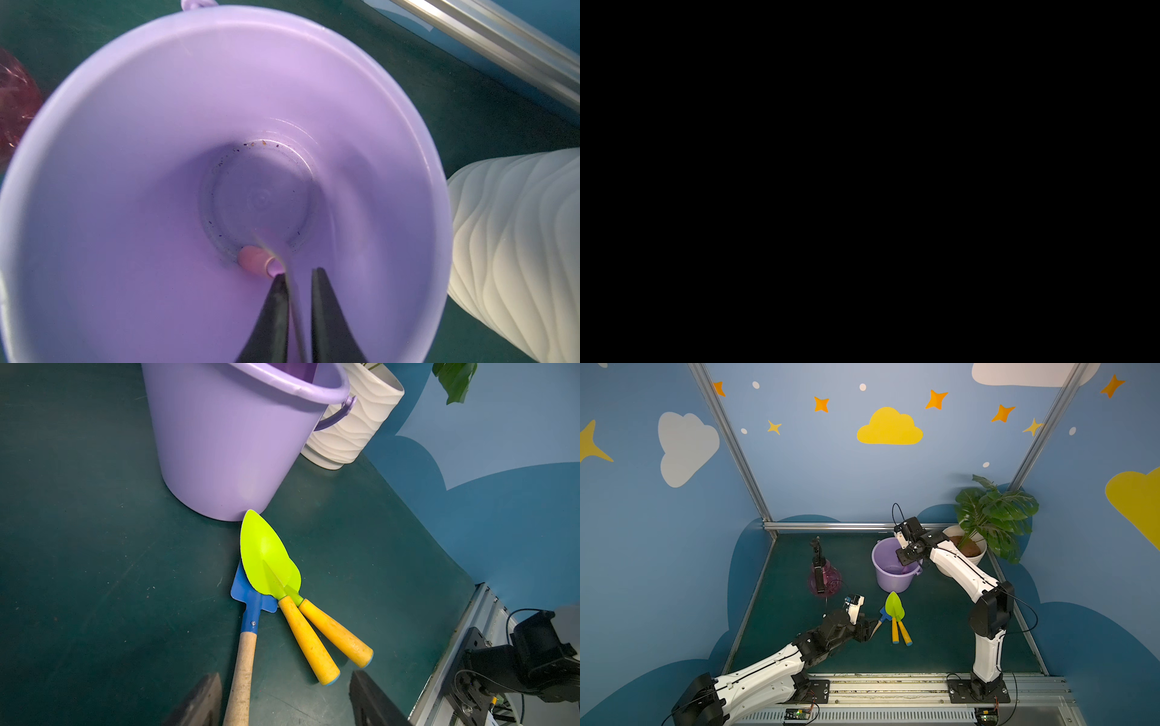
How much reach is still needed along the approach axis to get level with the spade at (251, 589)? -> 12.7 centimeters.
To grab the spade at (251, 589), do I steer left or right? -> Left.
